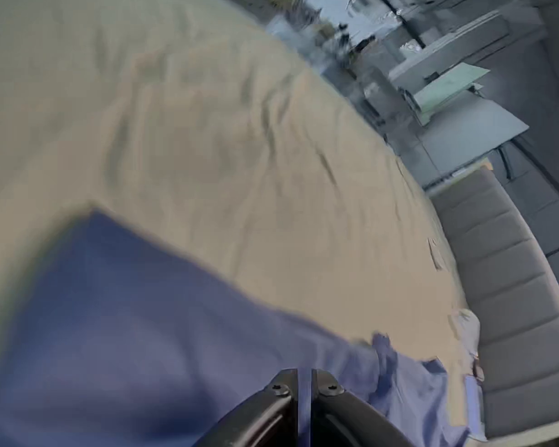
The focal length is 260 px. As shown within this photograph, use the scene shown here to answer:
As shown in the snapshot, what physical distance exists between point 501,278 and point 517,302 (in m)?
0.11

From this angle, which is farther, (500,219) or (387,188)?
(500,219)

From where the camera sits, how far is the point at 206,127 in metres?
0.23

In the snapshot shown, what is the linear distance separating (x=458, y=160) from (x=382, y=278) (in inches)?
115.56

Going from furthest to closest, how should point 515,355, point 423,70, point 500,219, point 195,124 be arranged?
1. point 423,70
2. point 500,219
3. point 515,355
4. point 195,124

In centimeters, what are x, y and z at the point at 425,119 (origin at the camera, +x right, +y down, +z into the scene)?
(203.7, -157.1, 318.9)

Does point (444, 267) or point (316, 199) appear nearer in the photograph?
point (316, 199)

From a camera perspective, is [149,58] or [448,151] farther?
[448,151]

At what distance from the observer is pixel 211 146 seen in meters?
0.22

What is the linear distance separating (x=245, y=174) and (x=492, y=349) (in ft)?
2.91

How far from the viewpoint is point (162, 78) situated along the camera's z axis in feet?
0.73

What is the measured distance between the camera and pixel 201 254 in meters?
0.16

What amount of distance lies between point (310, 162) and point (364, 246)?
0.13m

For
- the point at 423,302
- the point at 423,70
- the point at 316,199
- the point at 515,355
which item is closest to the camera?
the point at 316,199

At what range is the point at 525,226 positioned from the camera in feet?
2.22

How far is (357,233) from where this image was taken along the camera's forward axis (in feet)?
1.11

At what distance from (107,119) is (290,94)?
35.8cm

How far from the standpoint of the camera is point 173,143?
191 millimetres

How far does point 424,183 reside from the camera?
2697 millimetres

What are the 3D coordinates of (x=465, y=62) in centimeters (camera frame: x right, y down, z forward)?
(396.9, -382.8, 413.5)

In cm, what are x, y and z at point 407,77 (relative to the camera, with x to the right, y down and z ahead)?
(271.8, -337.8, 479.2)

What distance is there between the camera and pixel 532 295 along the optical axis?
0.54m

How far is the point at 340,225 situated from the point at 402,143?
408.3 cm
